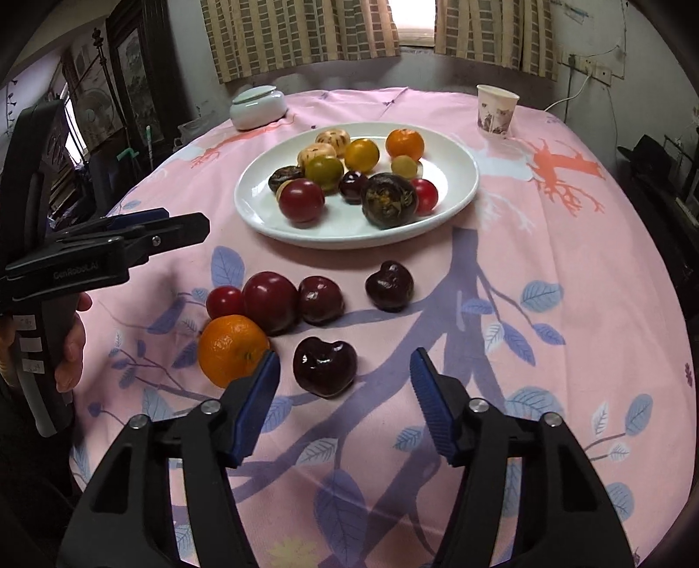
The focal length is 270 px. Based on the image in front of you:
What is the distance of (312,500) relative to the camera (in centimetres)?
10.7

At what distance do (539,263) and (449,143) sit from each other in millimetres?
179

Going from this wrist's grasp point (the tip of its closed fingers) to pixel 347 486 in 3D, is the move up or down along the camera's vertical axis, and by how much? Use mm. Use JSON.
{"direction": "down", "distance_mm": 69}

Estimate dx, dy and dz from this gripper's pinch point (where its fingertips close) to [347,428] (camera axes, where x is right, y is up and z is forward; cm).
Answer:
(0.0, -4.2, 0.5)

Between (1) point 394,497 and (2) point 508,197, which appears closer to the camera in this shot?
(1) point 394,497

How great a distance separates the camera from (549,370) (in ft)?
0.421

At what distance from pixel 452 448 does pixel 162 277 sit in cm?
28.5

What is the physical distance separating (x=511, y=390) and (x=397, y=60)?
119.8 cm

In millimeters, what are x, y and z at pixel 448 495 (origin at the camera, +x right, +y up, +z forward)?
(52, -108, 99)

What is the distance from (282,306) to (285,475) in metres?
0.102

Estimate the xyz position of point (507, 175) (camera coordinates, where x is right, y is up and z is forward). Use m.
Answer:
(0.195, 0.133, 0.262)

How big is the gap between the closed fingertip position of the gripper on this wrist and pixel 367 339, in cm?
4.1

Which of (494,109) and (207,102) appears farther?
(207,102)

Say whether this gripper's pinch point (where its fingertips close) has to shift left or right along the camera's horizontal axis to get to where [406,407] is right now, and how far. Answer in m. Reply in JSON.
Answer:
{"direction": "right", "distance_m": 0.033}

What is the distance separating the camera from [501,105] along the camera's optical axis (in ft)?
0.956

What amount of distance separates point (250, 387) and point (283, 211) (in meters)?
0.179

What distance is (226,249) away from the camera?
0.244m

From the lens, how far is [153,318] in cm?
19.9

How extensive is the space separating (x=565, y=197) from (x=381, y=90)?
55.5 centimetres

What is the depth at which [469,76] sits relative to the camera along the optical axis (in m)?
0.743

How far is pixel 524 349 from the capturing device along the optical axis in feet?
0.467

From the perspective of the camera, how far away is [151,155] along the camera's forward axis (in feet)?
4.167

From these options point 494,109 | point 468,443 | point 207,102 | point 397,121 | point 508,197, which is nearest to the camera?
point 468,443

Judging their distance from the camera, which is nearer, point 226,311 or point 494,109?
point 226,311

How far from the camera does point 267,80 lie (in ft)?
3.347

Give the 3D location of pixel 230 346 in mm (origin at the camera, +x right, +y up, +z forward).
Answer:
(-63, -33, 135)

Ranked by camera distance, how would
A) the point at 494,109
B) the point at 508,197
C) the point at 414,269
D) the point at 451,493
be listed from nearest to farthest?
the point at 451,493 → the point at 414,269 → the point at 508,197 → the point at 494,109
